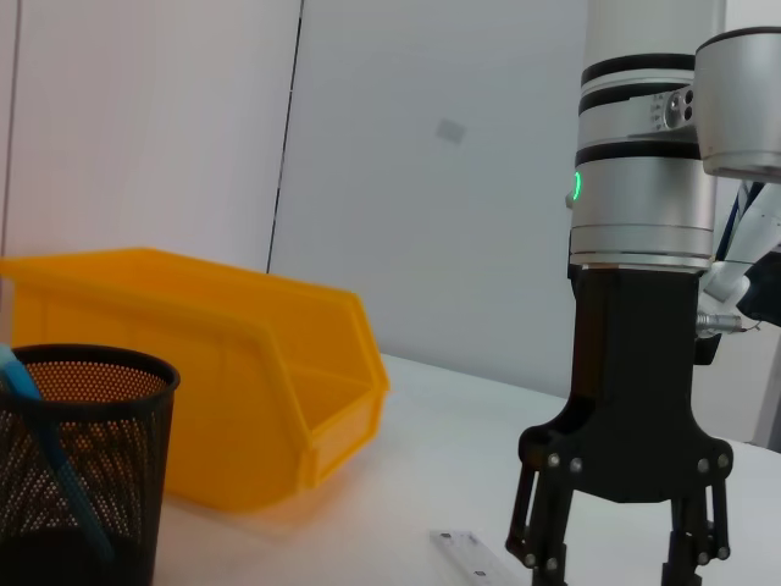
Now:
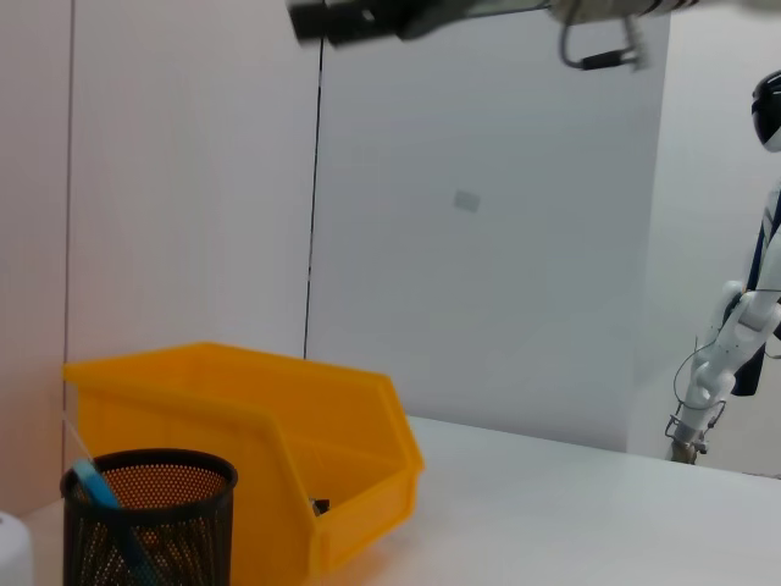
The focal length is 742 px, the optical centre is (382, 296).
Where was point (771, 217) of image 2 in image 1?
[748, 190]
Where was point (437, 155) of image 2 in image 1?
[423, 79]
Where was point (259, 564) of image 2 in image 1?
[199, 481]
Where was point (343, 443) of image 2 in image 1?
[300, 365]
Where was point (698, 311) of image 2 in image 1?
hidden
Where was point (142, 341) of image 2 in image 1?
[89, 242]
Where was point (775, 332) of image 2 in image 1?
[738, 305]
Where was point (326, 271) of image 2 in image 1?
[295, 194]
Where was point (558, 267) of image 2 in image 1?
[538, 209]
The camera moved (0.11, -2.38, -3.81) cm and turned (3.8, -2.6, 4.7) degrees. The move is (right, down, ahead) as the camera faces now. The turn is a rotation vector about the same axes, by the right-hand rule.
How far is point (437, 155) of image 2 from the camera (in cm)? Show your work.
Same point in image 1: (423, 79)
Lens distortion: small
Corrected for the turn = (423, 79) rotated by (-3.8, 2.6, -4.7) degrees = (440, 127)
Parallax in y = 127 − 155 = -28 px
Pixels from centre = 127 − 296 = -169 px
Depth = (focal length × move down − pixels from centre × move ahead) ÷ parallax = (742 × (-2.38) − (-169) × (-3.81)) ÷ (-28) = (-1765.96 − 643.89) ÷ (-28) = -2409.85 ÷ (-28) = 86.1 cm
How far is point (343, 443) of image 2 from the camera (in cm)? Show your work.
Same point in image 1: (300, 365)
Lens distortion: small
Corrected for the turn = (300, 365) rotated by (-3.8, 2.6, -4.7) degrees = (341, 420)
Parallax in y = 420 − 443 = -23 px
Pixels from centre = 420 − 296 = 124 px
Depth = (focal length × move down − pixels from centre × move ahead) ÷ parallax = (742 × (-2.38) − 124 × (-3.81)) ÷ (-23) = (-1765.96 − (-472.44)) ÷ (-23) = -1293.52 ÷ (-23) = 56.2 cm
